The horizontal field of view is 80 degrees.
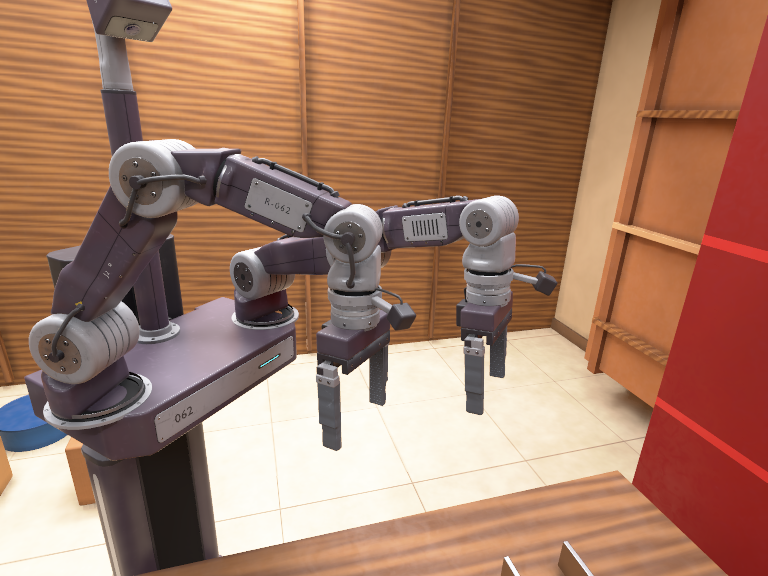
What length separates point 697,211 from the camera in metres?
2.00

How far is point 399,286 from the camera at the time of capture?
3222mm

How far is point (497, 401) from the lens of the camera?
2743 mm

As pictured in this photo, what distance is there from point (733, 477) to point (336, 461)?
166.2 cm

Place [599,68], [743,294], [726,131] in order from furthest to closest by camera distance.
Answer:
[599,68]
[726,131]
[743,294]

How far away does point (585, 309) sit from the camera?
11.060ft

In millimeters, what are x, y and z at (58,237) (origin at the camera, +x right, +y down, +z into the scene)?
(-1796, -279, 2516)

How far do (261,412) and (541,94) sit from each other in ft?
8.76

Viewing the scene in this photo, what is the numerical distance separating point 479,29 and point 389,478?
2596mm

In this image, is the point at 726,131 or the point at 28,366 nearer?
the point at 726,131

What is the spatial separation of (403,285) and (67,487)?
2.15 metres

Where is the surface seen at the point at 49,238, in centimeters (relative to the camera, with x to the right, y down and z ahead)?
(-183.7, -27.2, 250.6)

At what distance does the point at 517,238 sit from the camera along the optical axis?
3.36 metres

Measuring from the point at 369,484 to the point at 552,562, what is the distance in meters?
1.36

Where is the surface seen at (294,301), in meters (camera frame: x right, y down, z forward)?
(-0.596, 0.090, 3.038)

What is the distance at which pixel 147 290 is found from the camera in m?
0.86

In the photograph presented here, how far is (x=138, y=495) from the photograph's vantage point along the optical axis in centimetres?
101.3

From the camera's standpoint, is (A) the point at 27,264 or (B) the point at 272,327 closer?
(B) the point at 272,327

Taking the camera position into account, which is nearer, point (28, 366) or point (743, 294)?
point (743, 294)

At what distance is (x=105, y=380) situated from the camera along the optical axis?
0.71 m

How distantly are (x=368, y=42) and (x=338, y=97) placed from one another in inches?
13.62

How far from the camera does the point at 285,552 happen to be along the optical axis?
84.4 cm

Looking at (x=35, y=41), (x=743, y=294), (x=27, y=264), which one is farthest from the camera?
(x=27, y=264)
